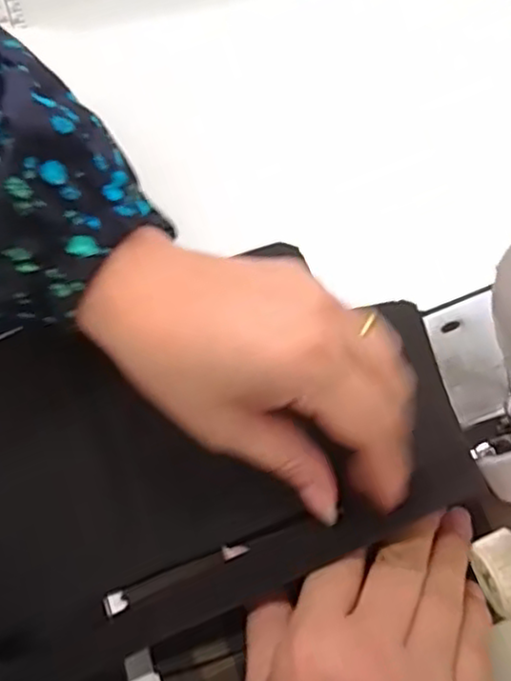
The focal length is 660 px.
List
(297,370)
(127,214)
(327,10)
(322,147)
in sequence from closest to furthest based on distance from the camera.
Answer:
(297,370) < (127,214) < (327,10) < (322,147)

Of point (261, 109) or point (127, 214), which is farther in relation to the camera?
point (261, 109)

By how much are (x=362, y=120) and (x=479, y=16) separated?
0.335 feet

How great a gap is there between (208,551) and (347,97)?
0.311 m

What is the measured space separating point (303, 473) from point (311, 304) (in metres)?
0.073

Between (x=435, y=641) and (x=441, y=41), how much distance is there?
354 millimetres

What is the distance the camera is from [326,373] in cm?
24.2

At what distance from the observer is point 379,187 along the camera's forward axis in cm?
46.4

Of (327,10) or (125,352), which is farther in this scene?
(327,10)

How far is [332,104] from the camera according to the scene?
450 millimetres

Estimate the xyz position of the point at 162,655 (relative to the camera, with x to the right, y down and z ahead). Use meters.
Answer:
(-0.037, 0.128, 0.296)

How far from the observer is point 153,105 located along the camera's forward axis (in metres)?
0.453

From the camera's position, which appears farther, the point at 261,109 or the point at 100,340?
the point at 261,109

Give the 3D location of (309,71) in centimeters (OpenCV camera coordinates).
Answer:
(3.8, -19.0, 44.2)

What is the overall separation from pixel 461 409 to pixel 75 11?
1.132 ft

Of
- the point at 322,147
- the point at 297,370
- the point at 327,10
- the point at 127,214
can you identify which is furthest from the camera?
the point at 322,147

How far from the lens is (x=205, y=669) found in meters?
0.300

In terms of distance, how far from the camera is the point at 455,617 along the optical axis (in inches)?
10.55

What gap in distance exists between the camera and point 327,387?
243 mm

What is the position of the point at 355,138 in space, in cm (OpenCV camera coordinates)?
(7.2, -14.7, 45.7)

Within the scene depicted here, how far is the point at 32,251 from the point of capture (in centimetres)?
25.0

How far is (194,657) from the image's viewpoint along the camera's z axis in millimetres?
297

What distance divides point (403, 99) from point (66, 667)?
37.8 cm
